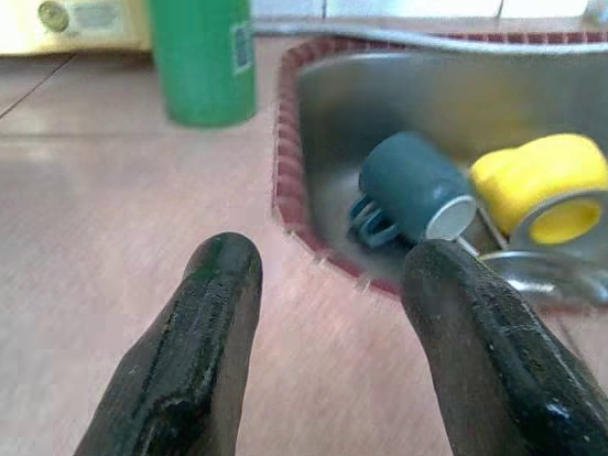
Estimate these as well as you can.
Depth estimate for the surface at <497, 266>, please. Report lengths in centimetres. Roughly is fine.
38 cm.
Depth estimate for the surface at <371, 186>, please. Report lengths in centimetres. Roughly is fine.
42 cm.
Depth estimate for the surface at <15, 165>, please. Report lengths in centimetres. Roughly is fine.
23 cm.
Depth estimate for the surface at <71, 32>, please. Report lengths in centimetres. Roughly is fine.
31 cm.
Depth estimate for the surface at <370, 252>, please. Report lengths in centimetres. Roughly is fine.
42 cm.
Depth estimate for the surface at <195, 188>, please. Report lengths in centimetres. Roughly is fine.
22 cm.
